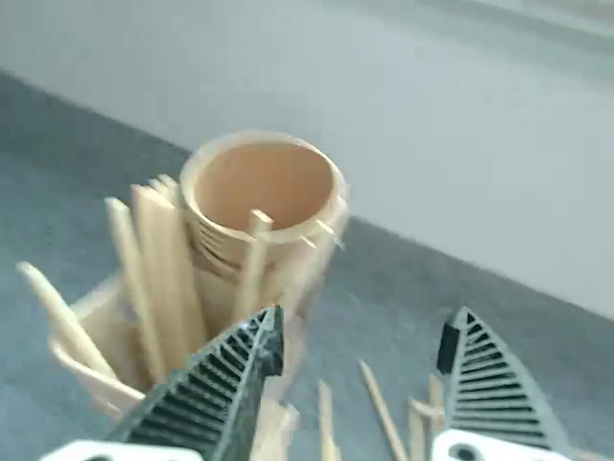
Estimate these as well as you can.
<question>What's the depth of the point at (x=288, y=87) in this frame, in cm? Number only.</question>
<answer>43.1</answer>
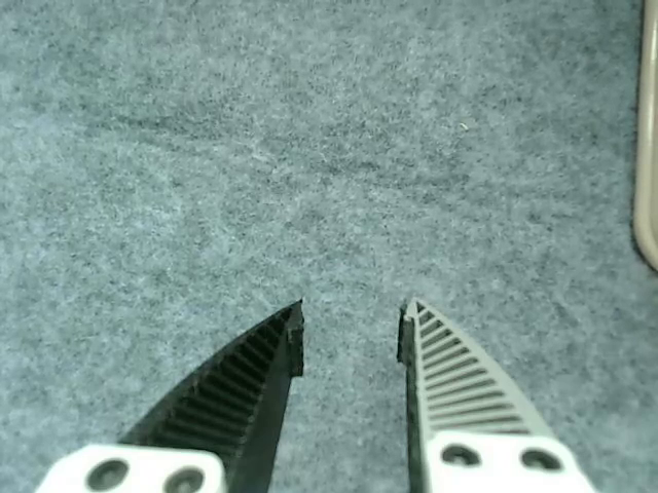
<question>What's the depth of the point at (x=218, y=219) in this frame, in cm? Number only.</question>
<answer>14.6</answer>
